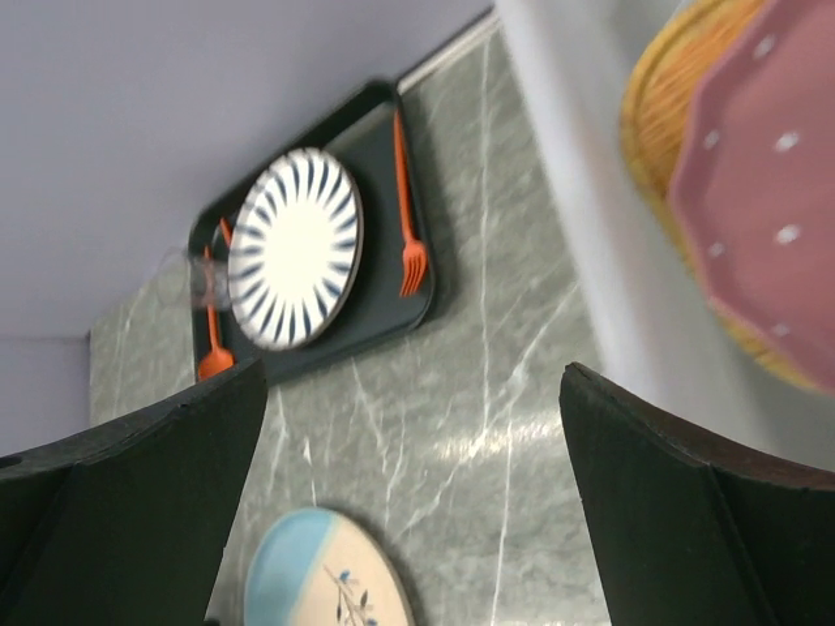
**To centre the woven plate near [671, 68] in the photo, should the camera be panned left or right?**
right

**Hooking the woven plate near [671, 68] and towing it rightward across the picture would take it which way, away from the centre or toward the centre?**
away from the centre

